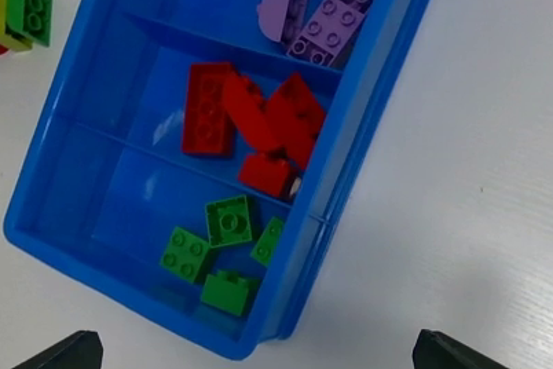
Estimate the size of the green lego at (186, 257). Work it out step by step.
True size ~ 3.1 cm
Edge pixels: (177, 276), (197, 237)
Apparent size = sqrt((197 - 177)**2 + (276 - 237)**2) = 44 px
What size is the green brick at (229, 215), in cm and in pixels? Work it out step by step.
True size ~ 3.2 cm
Edge pixels: (227, 199), (233, 245)
Apparent size = sqrt((233 - 227)**2 + (245 - 199)**2) = 46 px
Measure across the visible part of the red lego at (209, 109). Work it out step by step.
True size ~ 6.5 cm
Edge pixels: (207, 154), (213, 63)
Apparent size = sqrt((213 - 207)**2 + (154 - 63)**2) = 91 px
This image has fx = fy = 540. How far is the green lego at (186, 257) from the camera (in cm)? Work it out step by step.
Distance = focal length * true size / apparent size = 540 * 3.1 / 44 = 38.0 cm
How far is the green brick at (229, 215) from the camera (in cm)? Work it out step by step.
Distance = focal length * true size / apparent size = 540 * 3.2 / 46 = 37.6 cm
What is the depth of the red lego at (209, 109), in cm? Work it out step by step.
Distance = focal length * true size / apparent size = 540 * 6.5 / 91 = 38.6 cm
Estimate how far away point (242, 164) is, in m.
0.388
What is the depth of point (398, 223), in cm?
35.3
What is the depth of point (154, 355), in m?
0.412
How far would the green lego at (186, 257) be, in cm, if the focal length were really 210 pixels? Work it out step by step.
Distance = focal length * true size / apparent size = 210 * 3.1 / 44 = 14.8 cm
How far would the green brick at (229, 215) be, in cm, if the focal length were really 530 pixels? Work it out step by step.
Distance = focal length * true size / apparent size = 530 * 3.2 / 46 = 36.9 cm
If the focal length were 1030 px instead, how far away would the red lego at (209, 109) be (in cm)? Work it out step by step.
Distance = focal length * true size / apparent size = 1030 * 6.5 / 91 = 73.6 cm
